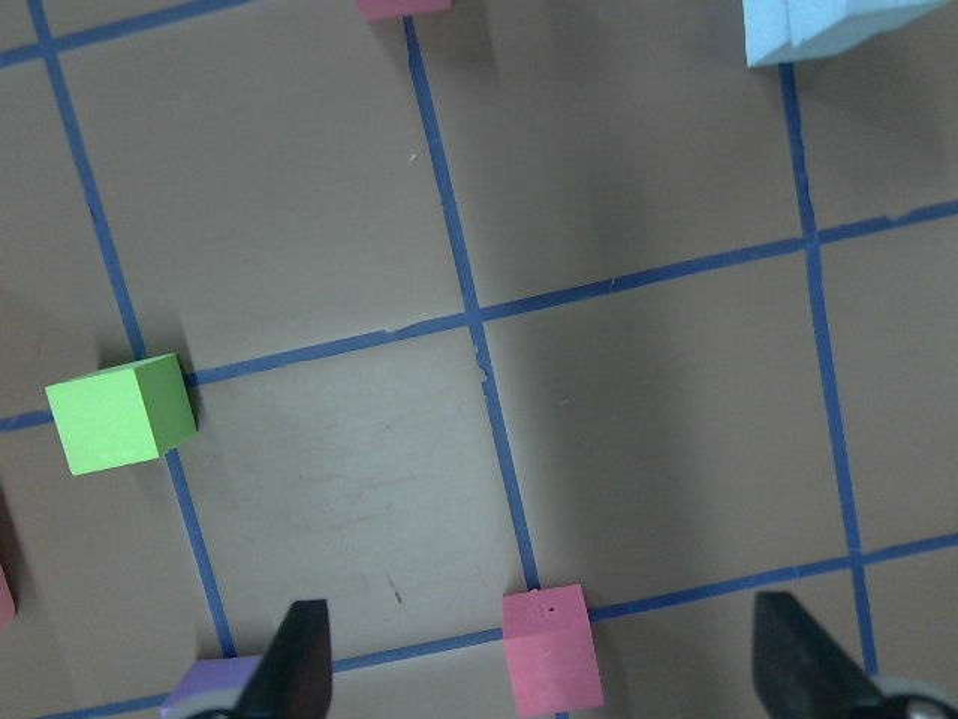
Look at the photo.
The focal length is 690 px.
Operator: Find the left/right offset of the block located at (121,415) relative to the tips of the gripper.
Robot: Left: 24.6 cm.
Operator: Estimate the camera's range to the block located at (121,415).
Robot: 44.4 cm.
